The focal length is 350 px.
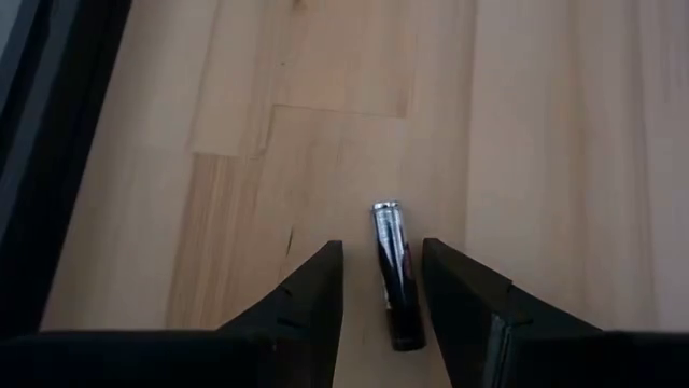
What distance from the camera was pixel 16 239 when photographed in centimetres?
10.2

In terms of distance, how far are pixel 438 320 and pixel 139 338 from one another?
0.075 meters

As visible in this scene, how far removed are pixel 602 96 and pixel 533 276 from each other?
6.1 cm

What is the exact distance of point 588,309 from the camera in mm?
98

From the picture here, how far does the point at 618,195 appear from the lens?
0.103 metres

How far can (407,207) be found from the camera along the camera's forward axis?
10.6 centimetres

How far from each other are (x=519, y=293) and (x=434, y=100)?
0.214ft

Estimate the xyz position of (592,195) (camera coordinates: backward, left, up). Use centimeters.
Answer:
(-10.4, -7.4, 0.0)

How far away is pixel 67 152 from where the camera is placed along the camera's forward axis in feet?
0.360

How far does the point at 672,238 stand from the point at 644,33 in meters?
0.066

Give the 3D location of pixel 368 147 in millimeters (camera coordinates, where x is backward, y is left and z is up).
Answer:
(-109, -7, 16)

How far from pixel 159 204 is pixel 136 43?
58 mm

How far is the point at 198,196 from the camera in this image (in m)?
0.109

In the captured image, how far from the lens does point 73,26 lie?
11.3cm

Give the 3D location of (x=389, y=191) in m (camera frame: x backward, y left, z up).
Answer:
(-0.107, -0.013, 0.002)

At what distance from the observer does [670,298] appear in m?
0.098

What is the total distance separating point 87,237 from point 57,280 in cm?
1.5

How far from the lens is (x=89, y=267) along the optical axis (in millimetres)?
107
